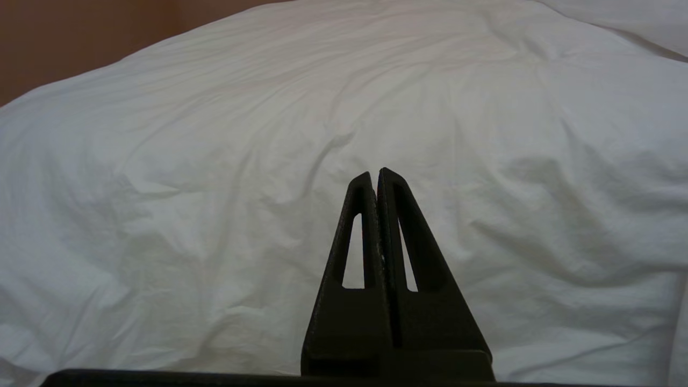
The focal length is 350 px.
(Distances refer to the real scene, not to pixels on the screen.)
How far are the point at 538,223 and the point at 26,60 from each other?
6.303 feet

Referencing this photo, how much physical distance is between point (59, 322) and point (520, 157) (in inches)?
25.75

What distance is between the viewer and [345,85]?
1.749 ft

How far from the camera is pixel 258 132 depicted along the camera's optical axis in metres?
0.474

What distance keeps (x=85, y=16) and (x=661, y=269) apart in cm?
231.7

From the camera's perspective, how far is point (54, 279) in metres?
0.482

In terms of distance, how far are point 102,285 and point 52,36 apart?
1642 millimetres

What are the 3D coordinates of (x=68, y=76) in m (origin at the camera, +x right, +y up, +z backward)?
(-1.273, 0.559, -1.599)

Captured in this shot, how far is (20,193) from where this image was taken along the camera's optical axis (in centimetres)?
50.0

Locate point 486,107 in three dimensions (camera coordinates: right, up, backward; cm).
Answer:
(18.2, 11.7, -45.1)

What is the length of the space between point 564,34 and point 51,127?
2.890 feet

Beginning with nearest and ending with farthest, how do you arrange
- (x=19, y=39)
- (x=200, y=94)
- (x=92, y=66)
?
(x=200, y=94)
(x=19, y=39)
(x=92, y=66)

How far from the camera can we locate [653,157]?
39.2cm

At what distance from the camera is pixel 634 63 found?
49.4 centimetres

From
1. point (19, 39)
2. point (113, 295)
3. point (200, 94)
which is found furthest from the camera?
point (19, 39)

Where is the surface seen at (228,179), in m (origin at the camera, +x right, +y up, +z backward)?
(-0.152, 0.024, -0.458)

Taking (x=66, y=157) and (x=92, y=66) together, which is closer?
(x=66, y=157)

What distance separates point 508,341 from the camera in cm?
48.0

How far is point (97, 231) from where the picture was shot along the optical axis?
0.485 metres

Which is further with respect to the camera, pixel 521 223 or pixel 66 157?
pixel 66 157

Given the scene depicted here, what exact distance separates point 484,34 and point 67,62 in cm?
181.8

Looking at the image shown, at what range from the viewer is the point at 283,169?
1.481 feet

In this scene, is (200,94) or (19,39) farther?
(19,39)
